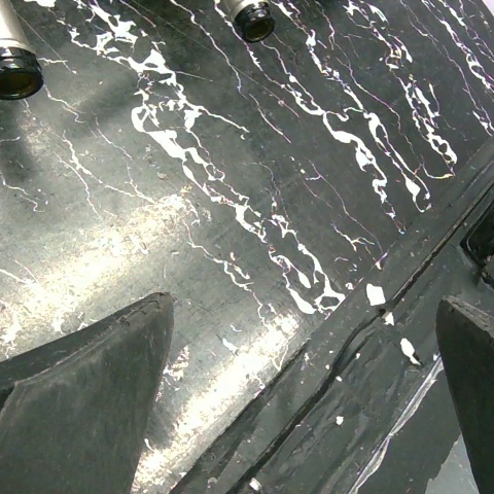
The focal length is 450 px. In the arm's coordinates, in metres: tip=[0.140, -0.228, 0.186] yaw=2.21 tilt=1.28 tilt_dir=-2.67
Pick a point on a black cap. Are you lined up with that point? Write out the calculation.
Black cap: at (7, 69)
Where the gripper would land if lowered vertically: (178, 359)
Offset right in the image ≈ -0.114 m
Offset up in the image ≈ 0.118 m
Image right, in the arm's axes = (cos(yaw), sin(yaw)) = (cos(2.21), sin(2.21)) = (-0.597, 0.803)
Image up, in the arm's axes = (-sin(yaw), cos(yaw)) = (-0.803, -0.597)
Move = offset right × image right + offset up × image up = -0.114 × (-0.597, 0.803) + 0.118 × (-0.803, -0.597) = (-0.027, -0.162) m
New position = tip + move = (0.140, -0.228) + (-0.027, -0.162) = (0.113, -0.390) m
Distance to move = √((-0.027)² + (-0.162)²) = 0.164 m
Lined up (within 0.02 m)? 0.164 ≥ 0.02, so no
